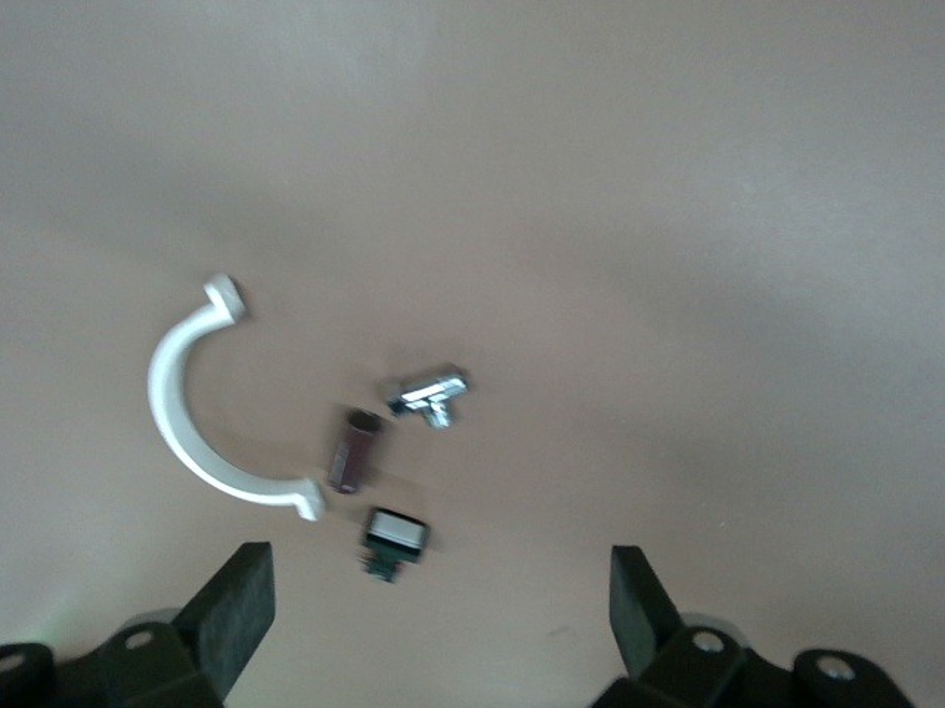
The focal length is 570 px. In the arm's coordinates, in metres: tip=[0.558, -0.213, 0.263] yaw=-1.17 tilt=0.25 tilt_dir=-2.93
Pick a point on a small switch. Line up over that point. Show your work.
Small switch: pixel (396, 540)
Spot straight below the gripper: (479, 326)
Error right in the image: about -0.068 m
Error up in the image: about -0.172 m
Image right, in the arm's axes = (cos(yaw), sin(yaw)) = (cos(-1.17), sin(-1.17)) = (0.390, -0.921)
Image up, in the arm's axes = (-sin(yaw), cos(yaw)) = (0.921, 0.390)
Move = error right * image right + error up * image up = -0.068 * (0.390, -0.921) + (-0.172) * (0.921, 0.390) = (-0.185, -0.004) m
New position = tip + move = (0.558, -0.213) + (-0.185, -0.004) = (0.373, -0.217) m
Length of the move = sqrt((-0.185)^2 + (-0.004)^2) = 0.185 m
Lined up already (within 0.02 m)? 0.185 >= 0.02, so no
